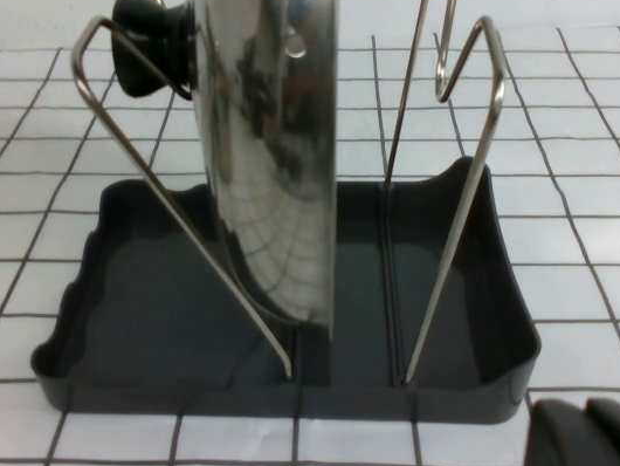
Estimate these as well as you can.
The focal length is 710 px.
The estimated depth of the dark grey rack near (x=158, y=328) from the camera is 35 cm.
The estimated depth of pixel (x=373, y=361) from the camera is 33 cm.
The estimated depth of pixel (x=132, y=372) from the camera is 33 cm.
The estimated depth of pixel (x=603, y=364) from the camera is 34 cm.
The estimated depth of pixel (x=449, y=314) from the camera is 35 cm.
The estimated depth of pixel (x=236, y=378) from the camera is 32 cm.
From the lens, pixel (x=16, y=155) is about 47 cm away.
